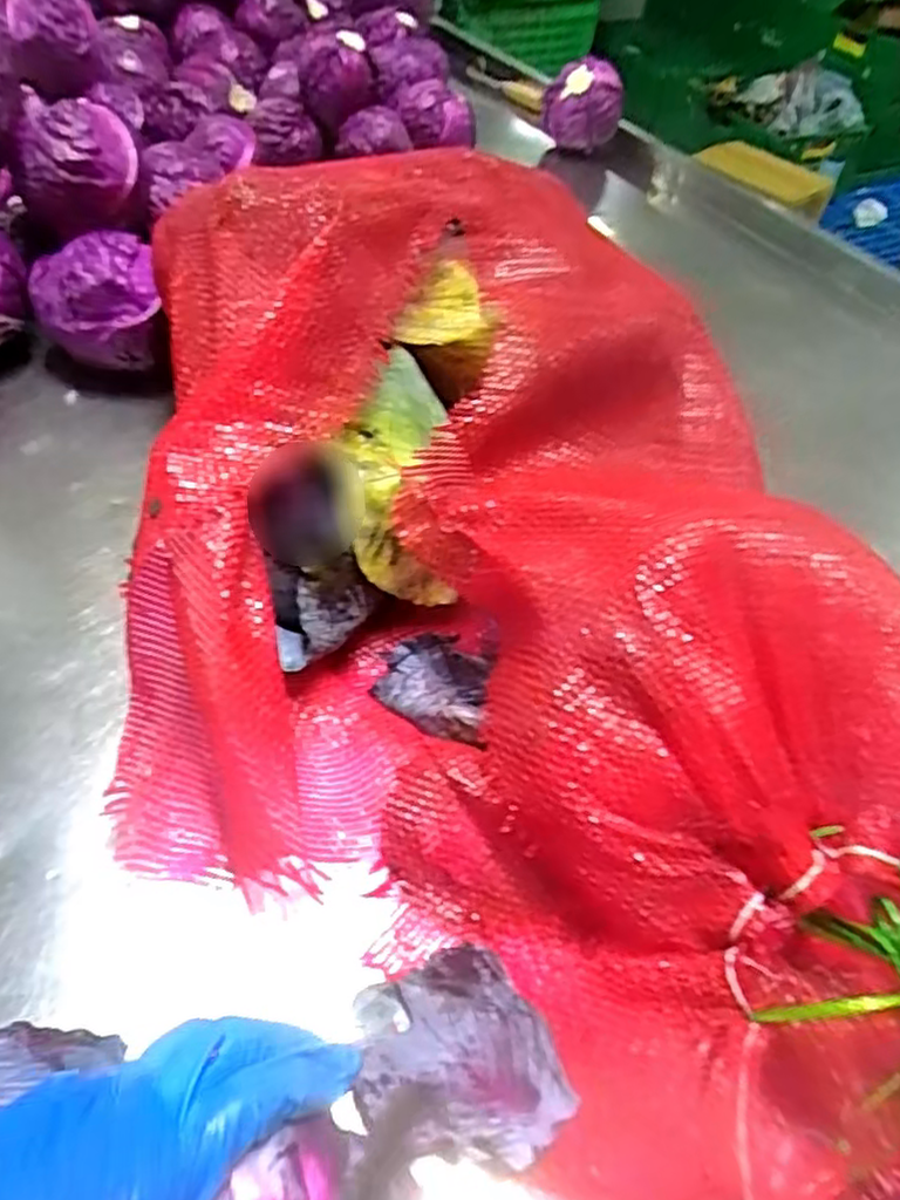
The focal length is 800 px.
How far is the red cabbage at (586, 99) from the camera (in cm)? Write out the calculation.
Edge pixels: (587, 55), (587, 154)
Real size ≈ 16.6 cm
Size in pixels = 154 - 55 = 99 px
Distance = focal length * real size / size in pixels = 800 * 16.6 / 99 = 134.1 cm
